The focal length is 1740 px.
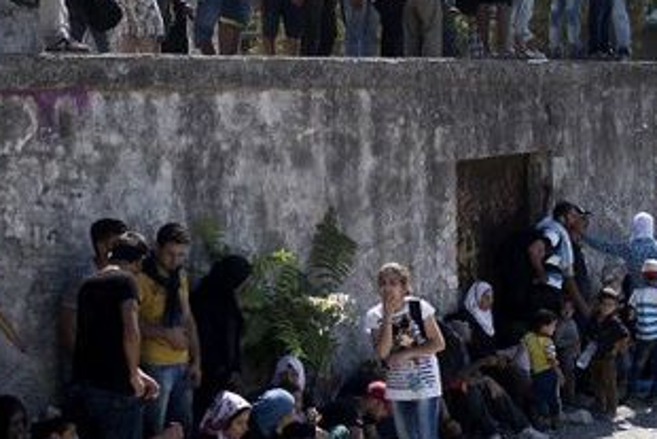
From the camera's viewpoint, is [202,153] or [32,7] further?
[32,7]

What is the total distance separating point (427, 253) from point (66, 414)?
457 cm

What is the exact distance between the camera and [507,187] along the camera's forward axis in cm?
1477

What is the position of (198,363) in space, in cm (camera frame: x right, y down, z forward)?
(-74, 82, 997)

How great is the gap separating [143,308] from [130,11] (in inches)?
118

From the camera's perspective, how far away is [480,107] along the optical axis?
45.4ft

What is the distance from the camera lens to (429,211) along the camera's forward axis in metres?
13.1

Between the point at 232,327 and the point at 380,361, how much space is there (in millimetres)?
1085

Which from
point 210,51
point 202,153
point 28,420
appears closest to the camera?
point 28,420

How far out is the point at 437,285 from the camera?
13.3m

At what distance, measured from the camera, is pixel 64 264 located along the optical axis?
9574 mm

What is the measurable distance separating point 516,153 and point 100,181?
545 cm

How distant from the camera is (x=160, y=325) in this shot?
968 centimetres

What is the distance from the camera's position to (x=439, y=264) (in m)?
13.3

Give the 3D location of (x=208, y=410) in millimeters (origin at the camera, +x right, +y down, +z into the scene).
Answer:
(-689, 1098, 10063)

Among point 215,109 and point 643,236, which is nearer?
point 215,109

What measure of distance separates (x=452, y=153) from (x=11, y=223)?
501 cm

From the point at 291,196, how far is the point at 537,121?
384 centimetres

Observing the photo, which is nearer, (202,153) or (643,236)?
(202,153)

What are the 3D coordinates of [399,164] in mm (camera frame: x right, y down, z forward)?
(522, -405, 12751)

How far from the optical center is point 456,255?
1372cm

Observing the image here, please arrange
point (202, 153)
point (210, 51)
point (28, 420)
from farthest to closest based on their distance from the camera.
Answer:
point (210, 51) > point (202, 153) > point (28, 420)

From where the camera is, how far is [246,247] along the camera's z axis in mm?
11192
